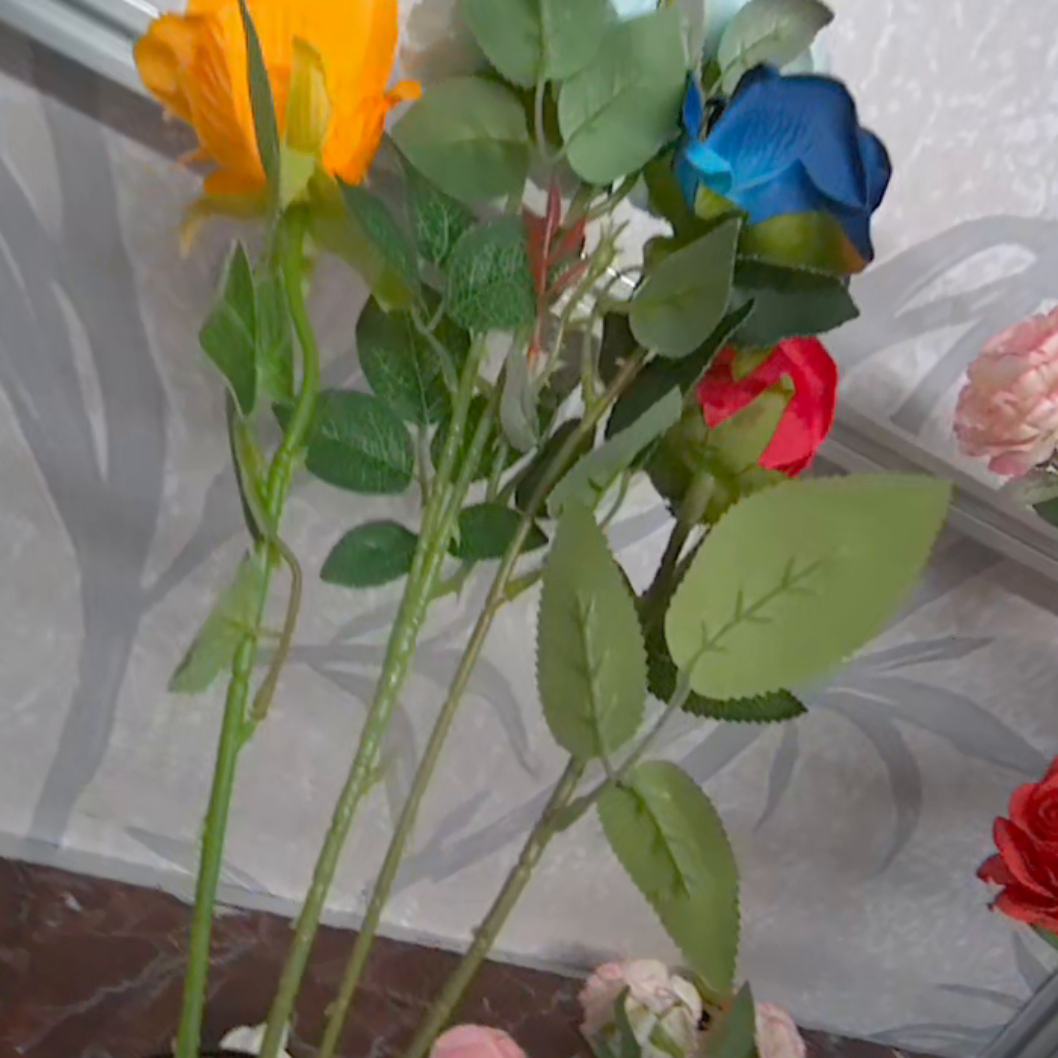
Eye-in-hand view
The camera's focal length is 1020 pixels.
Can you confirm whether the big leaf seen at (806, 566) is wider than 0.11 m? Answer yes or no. no
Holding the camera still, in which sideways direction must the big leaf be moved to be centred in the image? left
